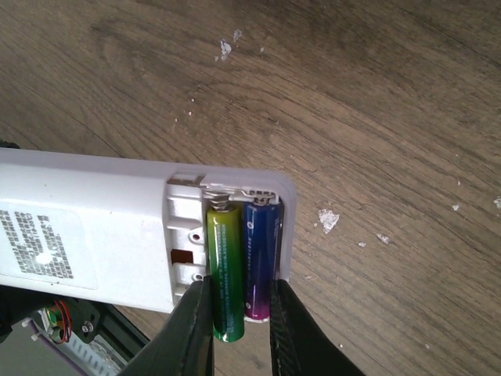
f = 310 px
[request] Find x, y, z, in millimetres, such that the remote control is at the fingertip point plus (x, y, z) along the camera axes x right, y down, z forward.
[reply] [-48, -23, -5]
